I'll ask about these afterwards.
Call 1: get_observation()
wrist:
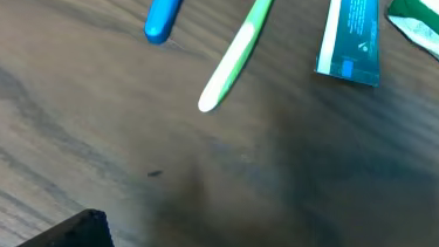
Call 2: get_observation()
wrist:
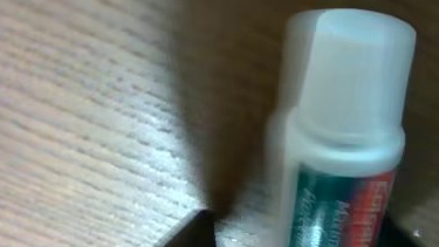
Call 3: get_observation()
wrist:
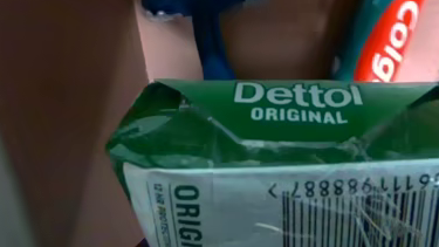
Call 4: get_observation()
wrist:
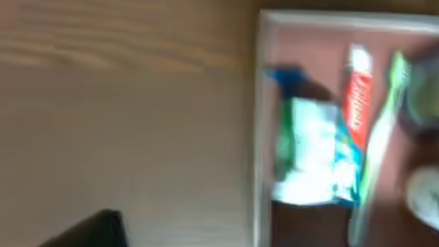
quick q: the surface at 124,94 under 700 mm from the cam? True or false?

true

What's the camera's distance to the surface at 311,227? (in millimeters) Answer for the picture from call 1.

165

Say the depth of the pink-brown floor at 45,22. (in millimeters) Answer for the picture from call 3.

88

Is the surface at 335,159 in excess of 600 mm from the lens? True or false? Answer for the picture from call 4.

false

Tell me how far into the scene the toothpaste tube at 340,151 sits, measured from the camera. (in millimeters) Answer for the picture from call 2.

62

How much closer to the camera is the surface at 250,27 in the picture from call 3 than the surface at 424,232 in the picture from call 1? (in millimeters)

25

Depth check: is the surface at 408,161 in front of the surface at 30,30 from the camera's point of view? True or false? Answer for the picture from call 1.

true

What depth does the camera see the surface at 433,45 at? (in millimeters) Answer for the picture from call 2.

68

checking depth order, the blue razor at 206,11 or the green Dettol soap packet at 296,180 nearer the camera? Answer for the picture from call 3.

green Dettol soap packet

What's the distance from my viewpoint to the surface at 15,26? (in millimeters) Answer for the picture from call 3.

78

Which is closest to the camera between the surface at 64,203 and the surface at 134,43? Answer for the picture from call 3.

surface at 64,203

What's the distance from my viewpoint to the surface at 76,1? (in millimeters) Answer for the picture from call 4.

370

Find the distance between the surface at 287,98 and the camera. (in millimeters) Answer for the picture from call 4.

312

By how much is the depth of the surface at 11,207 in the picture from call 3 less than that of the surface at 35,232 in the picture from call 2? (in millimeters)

42

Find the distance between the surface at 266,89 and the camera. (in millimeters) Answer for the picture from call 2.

80

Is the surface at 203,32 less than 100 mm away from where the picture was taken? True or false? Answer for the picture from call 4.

false

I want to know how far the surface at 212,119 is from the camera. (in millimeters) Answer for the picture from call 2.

87

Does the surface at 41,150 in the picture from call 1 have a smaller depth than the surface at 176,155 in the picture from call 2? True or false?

false

